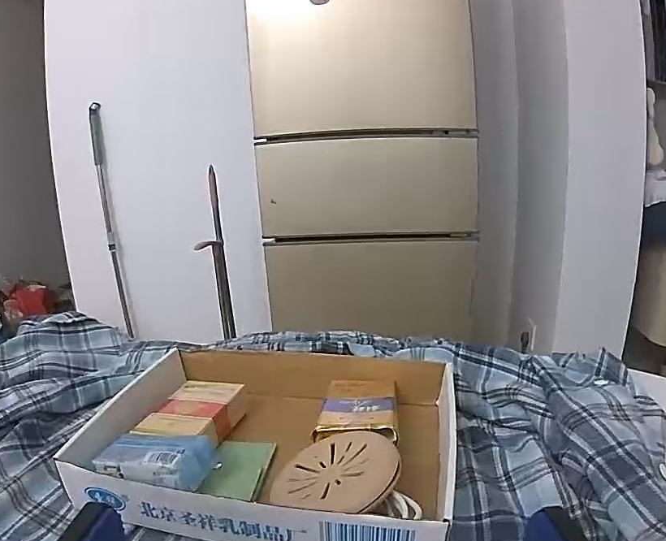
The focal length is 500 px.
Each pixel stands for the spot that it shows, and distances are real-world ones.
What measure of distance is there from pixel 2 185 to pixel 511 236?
3.11 metres

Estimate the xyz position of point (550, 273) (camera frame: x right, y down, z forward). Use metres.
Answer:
(0.625, -0.011, 1.352)

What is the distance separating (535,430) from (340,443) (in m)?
0.15

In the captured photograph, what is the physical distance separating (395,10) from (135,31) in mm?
1030

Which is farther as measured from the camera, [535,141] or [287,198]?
[535,141]

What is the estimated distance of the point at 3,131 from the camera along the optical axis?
282.6cm

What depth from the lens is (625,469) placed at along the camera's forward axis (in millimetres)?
244

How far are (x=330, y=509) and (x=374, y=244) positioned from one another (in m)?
0.99

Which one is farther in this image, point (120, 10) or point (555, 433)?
point (120, 10)

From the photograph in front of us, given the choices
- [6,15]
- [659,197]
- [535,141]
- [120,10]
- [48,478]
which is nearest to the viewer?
[48,478]

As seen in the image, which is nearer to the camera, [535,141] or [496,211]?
[535,141]

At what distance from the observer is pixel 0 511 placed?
0.26m

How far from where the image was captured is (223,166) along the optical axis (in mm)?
1685

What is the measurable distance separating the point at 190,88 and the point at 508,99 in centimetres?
107.7

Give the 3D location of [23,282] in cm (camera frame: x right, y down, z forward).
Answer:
(-218.9, -0.9, 307.0)

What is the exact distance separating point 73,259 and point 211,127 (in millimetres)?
770

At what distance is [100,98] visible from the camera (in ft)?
5.41

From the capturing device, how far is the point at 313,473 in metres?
0.28

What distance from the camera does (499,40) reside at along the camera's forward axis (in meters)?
1.53

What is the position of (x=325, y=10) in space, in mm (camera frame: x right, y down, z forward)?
(-14, -621, 1067)

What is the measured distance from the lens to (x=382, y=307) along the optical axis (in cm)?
123.9

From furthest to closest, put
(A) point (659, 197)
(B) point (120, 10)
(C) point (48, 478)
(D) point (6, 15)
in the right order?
(D) point (6, 15) → (B) point (120, 10) → (A) point (659, 197) → (C) point (48, 478)

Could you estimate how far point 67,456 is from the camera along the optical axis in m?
0.27
